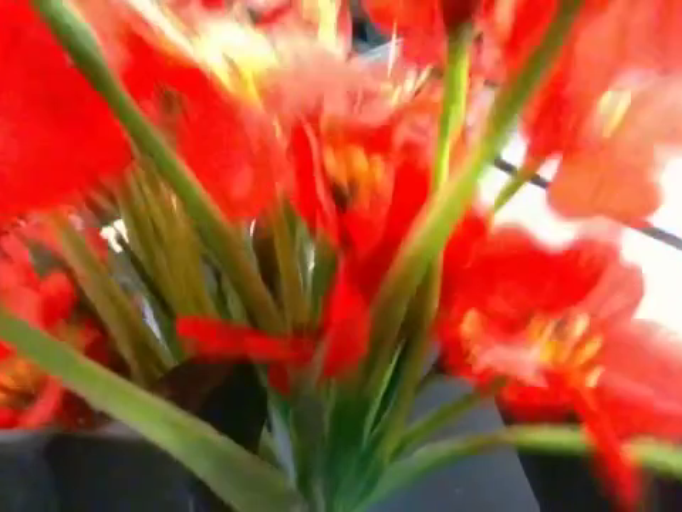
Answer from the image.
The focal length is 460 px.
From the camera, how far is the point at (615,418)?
0.064m
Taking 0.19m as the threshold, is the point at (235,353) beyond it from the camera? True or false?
false
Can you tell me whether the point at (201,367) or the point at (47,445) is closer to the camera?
the point at (47,445)
